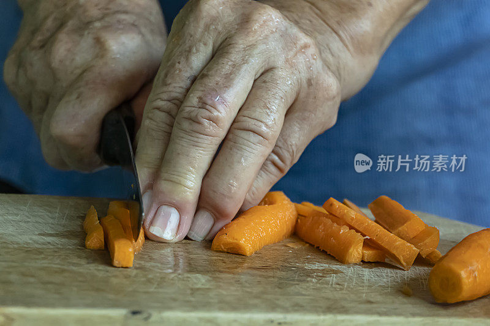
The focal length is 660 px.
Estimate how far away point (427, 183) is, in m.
0.44
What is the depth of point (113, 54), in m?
0.33
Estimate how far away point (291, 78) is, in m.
0.30
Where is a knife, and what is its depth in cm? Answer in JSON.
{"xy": [123, 158], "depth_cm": 29.7}
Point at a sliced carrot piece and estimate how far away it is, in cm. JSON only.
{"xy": [376, 234], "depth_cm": 28.0}
